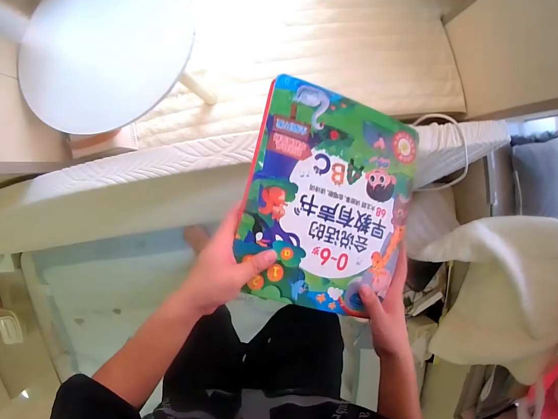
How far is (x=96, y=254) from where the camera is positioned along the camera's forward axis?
1168mm

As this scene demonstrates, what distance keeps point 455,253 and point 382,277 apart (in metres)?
0.632

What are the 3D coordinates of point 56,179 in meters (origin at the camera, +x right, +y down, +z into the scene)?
(-0.427, -0.058, 0.505)

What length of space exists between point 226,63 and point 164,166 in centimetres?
39.6

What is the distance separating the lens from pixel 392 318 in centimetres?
40.7

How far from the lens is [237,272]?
35.9cm

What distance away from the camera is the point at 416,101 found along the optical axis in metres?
0.825

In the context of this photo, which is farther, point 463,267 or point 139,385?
point 463,267

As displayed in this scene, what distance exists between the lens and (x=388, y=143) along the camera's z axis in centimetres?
44.8

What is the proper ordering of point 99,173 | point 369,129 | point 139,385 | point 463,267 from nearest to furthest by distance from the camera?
point 139,385
point 369,129
point 99,173
point 463,267

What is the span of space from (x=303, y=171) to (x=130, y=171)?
318 millimetres

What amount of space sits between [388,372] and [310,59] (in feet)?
2.407

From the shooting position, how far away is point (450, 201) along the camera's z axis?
3.500 ft

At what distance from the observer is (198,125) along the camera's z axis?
783 mm

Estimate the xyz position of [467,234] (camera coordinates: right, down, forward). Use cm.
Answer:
(61.0, 8.1, 87.2)

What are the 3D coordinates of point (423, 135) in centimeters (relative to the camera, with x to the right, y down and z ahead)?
(35.7, -16.5, 69.0)

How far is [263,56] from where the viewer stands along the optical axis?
30.35 inches

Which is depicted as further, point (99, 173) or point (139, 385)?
point (99, 173)

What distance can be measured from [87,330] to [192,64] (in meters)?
1.272

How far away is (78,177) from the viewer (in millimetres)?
509

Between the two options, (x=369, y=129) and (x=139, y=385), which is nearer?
(x=139, y=385)

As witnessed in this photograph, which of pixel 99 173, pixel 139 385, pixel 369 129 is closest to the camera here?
pixel 139 385

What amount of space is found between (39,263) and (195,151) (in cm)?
115.2
